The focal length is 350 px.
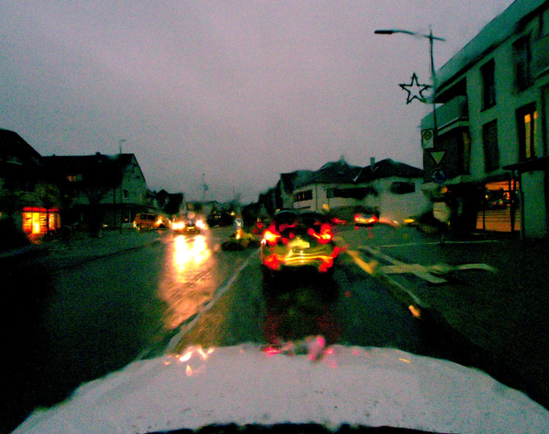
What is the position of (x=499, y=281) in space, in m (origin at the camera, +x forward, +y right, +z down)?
(6.39, 4.18, 1.18)

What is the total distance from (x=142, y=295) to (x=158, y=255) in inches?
247

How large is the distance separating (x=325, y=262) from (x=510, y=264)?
14.4 feet

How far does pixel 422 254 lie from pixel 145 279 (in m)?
7.97

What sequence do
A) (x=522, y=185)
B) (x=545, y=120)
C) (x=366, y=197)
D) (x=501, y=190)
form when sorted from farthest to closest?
1. (x=366, y=197)
2. (x=501, y=190)
3. (x=522, y=185)
4. (x=545, y=120)

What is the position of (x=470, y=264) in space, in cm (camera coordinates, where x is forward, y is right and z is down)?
(837, 475, 114)

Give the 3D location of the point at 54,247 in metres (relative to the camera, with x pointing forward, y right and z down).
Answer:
(5.44, -3.38, 0.46)

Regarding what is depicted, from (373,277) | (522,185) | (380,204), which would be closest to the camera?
(373,277)

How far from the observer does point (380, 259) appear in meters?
9.93

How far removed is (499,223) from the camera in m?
17.1

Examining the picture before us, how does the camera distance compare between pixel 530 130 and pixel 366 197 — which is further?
pixel 366 197

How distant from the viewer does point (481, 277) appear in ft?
22.2

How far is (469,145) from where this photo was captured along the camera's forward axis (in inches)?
757

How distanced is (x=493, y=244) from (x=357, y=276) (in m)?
6.70

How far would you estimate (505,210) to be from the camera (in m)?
16.7

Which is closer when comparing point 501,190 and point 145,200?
point 501,190

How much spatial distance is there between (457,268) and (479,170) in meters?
13.0

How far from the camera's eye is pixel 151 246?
16.5 meters

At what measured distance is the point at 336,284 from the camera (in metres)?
7.50

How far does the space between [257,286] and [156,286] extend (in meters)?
2.17

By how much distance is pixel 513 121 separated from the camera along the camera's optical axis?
51.8 feet

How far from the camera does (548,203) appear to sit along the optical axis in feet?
45.4
